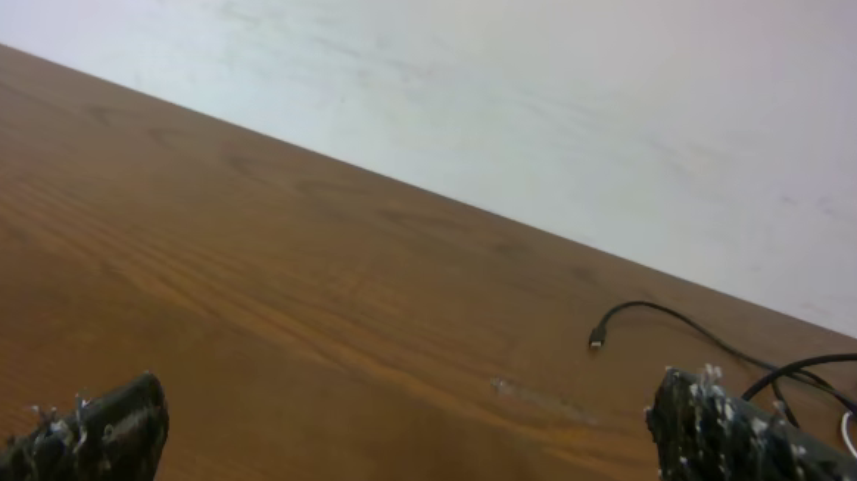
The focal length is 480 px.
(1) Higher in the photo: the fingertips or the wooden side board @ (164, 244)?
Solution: the wooden side board @ (164, 244)
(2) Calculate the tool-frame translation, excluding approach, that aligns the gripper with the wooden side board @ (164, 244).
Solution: left: 20.6 cm, down: 9.5 cm
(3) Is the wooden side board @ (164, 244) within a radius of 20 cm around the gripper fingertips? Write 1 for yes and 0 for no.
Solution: 0
